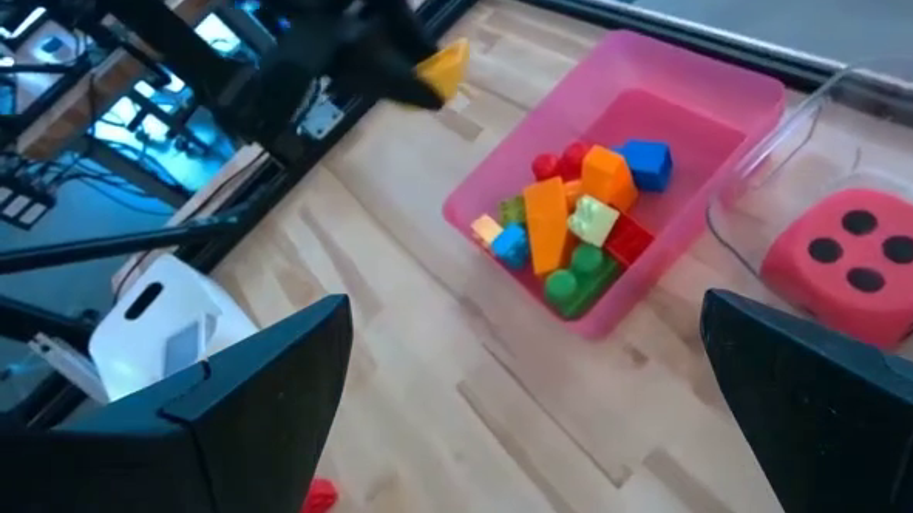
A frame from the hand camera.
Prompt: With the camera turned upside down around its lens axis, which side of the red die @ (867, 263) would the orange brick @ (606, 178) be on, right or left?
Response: Right

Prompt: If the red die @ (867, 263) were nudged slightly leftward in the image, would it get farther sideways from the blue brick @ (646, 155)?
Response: No

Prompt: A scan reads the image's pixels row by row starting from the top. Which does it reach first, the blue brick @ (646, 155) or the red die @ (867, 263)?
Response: The blue brick

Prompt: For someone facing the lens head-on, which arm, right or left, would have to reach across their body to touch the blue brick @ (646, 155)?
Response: Right

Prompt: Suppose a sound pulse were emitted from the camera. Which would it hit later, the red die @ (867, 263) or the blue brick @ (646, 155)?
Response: The blue brick

